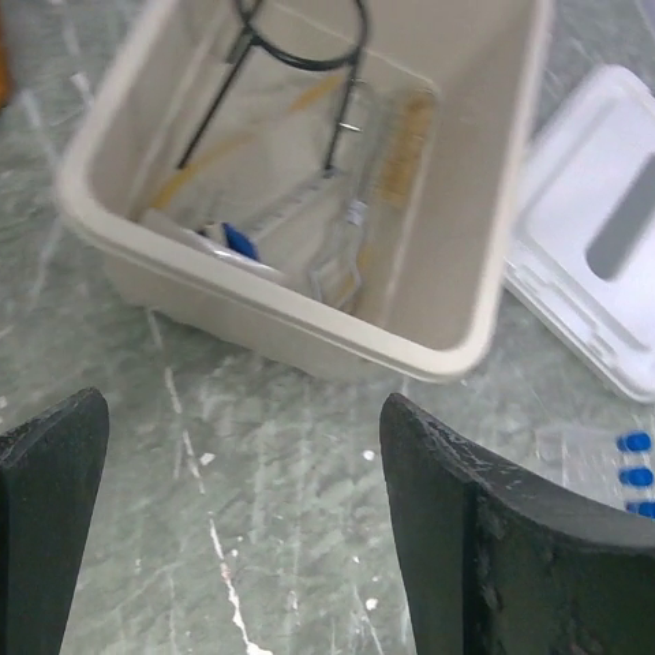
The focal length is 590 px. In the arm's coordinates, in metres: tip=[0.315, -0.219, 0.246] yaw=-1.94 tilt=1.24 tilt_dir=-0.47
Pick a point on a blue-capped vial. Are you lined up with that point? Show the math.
Blue-capped vial: pixel (636, 442)
Where the gripper would land, going straight down: (149, 478)
Offset right in the image ≈ 0.288 m
Offset up in the image ≈ 0.024 m
Image right, in the arm's axes = (cos(yaw), sin(yaw)) = (cos(-1.94), sin(-1.94)) = (-0.361, -0.933)
Image up, in the arm's axes = (-sin(yaw), cos(yaw)) = (0.933, -0.361)
Move = offset right * image right + offset up * image up = 0.288 * (-0.361, -0.933) + 0.024 * (0.933, -0.361) = (-0.082, -0.277) m
Goal = tip + move = (0.315, -0.219) + (-0.082, -0.277) = (0.233, -0.496) m
Length of the move = sqrt((-0.082)^2 + (-0.277)^2) = 0.289 m
Lined up (within 0.02 m)? 0.289 >= 0.02, so no
